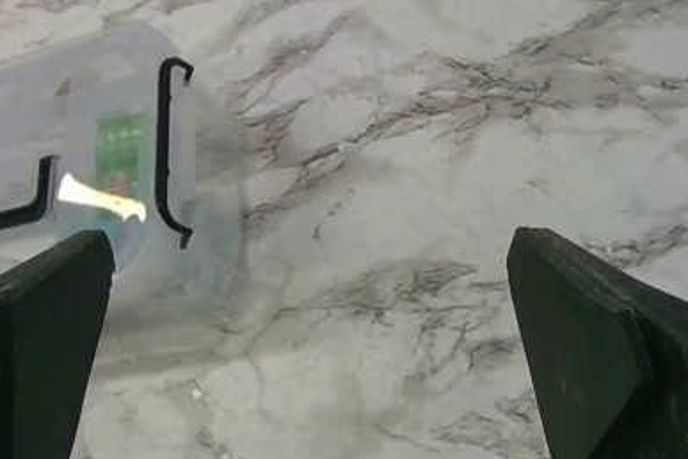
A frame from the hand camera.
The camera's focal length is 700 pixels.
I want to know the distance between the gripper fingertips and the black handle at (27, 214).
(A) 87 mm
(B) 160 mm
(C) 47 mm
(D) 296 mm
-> D
